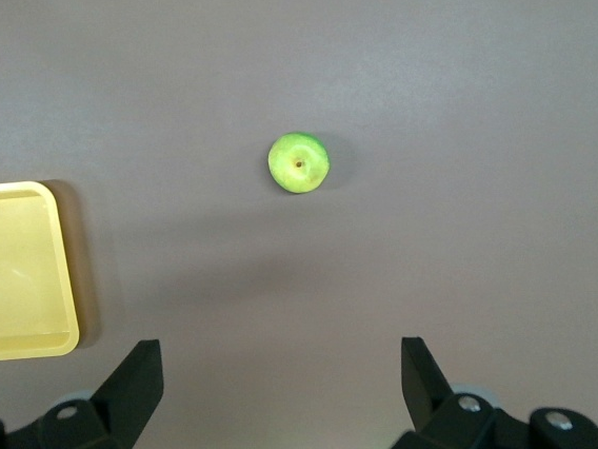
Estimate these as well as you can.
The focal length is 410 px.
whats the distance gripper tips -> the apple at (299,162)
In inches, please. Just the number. 15
